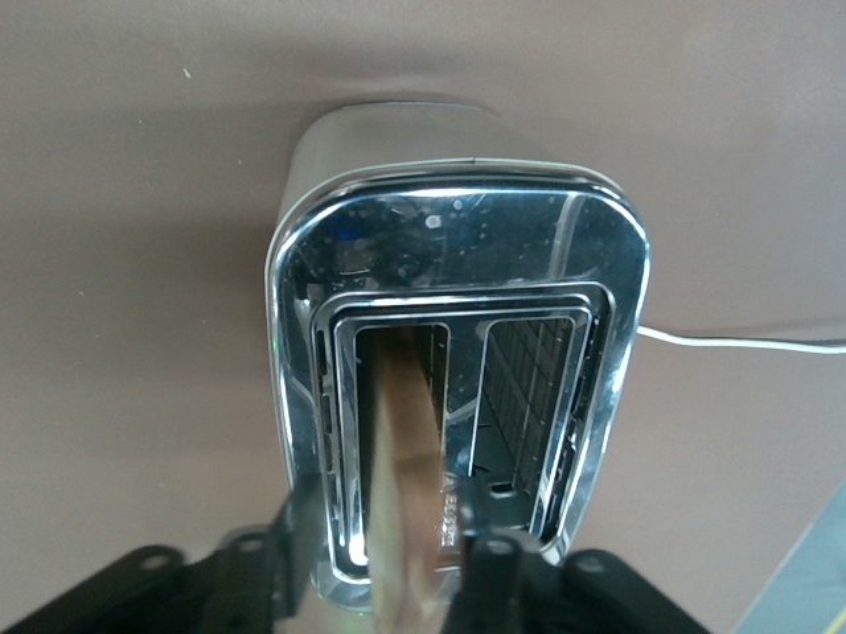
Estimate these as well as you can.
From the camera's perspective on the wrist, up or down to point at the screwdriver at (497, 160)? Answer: Not visible
